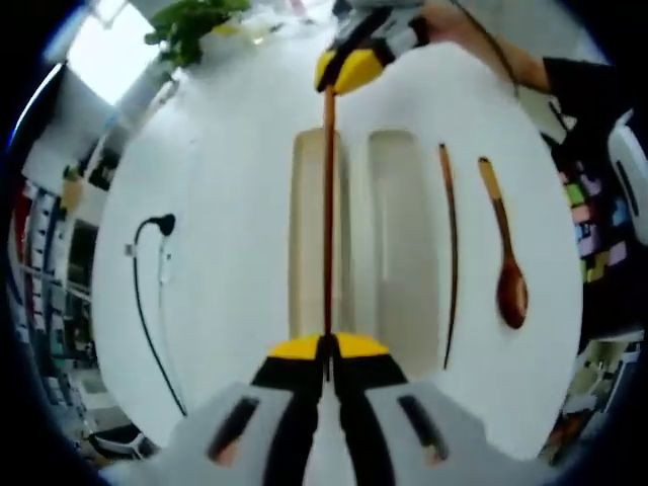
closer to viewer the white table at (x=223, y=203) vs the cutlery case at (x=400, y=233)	The cutlery case
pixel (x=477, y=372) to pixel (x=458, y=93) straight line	0.358 metres
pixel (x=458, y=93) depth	0.216 metres
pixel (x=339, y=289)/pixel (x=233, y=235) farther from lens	Pixel (x=233, y=235)
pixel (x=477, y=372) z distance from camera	0.137 metres
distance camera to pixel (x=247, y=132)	0.276 metres
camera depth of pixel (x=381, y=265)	0.186 metres
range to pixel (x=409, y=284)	0.176 metres
